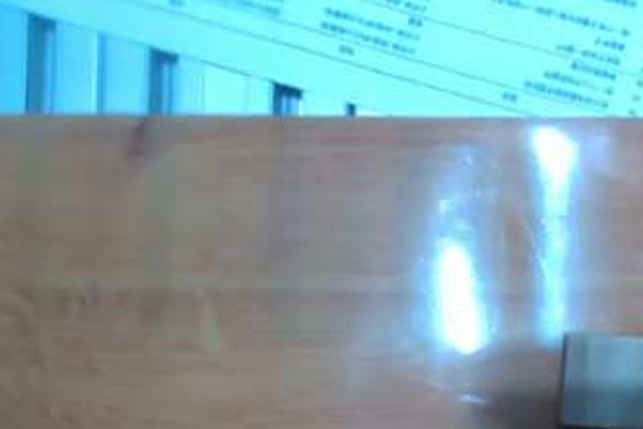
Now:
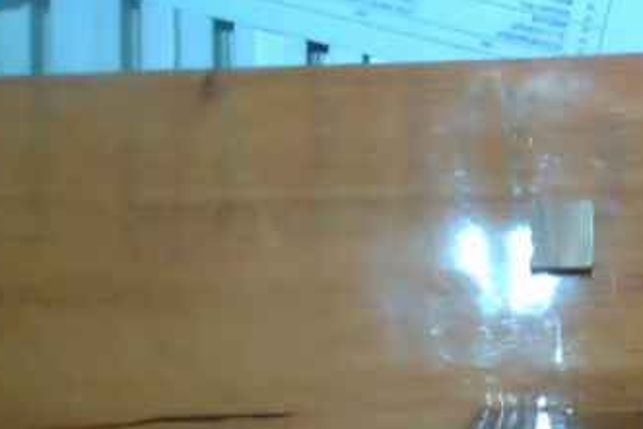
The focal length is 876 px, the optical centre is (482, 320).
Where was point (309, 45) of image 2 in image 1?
[277, 89]
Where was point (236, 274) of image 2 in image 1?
[163, 389]
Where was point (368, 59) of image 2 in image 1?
[354, 110]
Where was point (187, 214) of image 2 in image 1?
[101, 306]
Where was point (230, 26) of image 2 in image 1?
[173, 59]
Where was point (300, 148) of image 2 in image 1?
[257, 224]
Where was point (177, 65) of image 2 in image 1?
[101, 108]
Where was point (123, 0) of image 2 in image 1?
[33, 20]
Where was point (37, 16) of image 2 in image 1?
out of view
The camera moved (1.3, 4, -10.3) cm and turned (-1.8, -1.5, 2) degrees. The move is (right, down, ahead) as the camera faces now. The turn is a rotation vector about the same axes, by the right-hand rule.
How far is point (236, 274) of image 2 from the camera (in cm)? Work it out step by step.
Match in image 1: (163, 389)
Lens distortion: small
Without the rotation = (163, 389) rotated by (1.8, 1.5, -2) degrees = (191, 371)
Shift in y = 371 − 274 = 97 px
Pixels from centre = 371 − 320 = 51 px
Depth = (focal length × move down − pixels from centre × move ahead) ÷ shift = (876 × 4 − 51 × (-10.3)) ÷ 97 = (3504 − (-525.3)) ÷ 97 = 4029.3 ÷ 97 = 41.5 cm
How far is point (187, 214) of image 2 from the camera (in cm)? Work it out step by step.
Match in image 1: (101, 306)
Lens distortion: small
Without the rotation = (101, 306) rotated by (1.8, 1.5, -2) degrees = (127, 292)
Shift in y = 292 − 214 = 78 px
Pixels from centre = 292 − 320 = -28 px
Depth = (focal length × move down − pixels from centre × move ahead) ÷ shift = (876 × 4 − (-28) × (-10.3)) ÷ 78 = (3504 − 288.4) ÷ 78 = 3215.6 ÷ 78 = 41.2 cm
